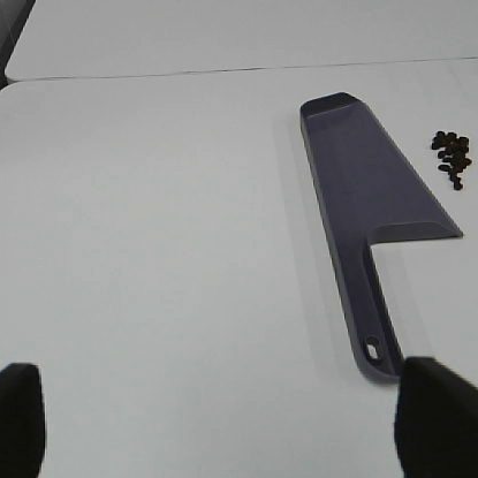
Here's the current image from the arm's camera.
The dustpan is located 0.412 m from the end effector's fingertips.
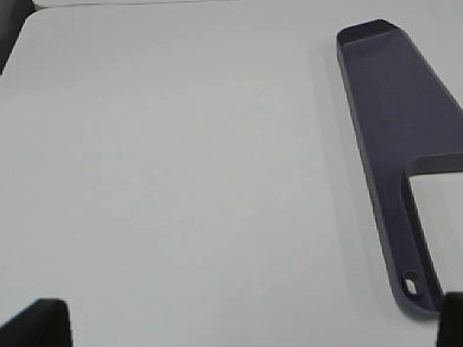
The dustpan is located 0.424 m from the end effector's fingertips.
